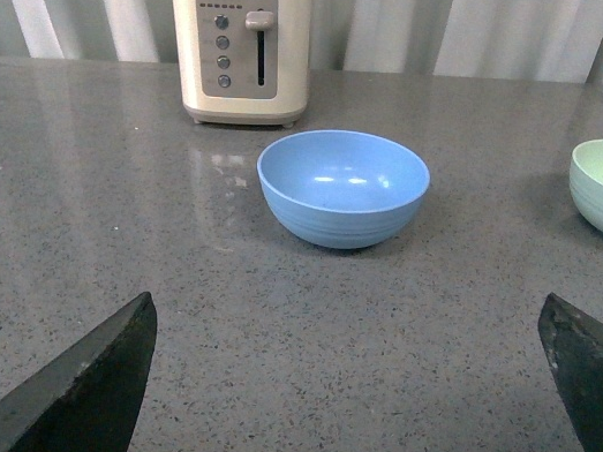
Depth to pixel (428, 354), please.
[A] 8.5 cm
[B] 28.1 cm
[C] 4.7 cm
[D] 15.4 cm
[B]

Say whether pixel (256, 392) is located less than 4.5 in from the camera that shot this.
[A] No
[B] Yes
[A]

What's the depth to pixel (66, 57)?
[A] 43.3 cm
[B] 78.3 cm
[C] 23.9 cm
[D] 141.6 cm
[B]

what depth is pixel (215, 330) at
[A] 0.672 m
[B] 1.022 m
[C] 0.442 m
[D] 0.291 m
[D]

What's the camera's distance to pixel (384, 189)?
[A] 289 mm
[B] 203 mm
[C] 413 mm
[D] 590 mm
[C]

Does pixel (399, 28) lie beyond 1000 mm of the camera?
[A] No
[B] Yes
[A]

